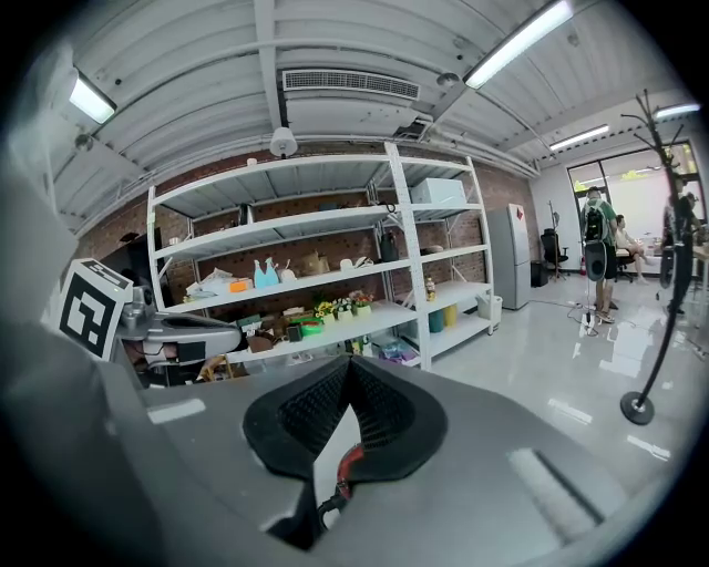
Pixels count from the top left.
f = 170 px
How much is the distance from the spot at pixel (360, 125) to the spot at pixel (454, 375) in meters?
2.56
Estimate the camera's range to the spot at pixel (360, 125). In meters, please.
1.40
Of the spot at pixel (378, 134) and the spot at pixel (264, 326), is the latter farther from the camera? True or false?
False.
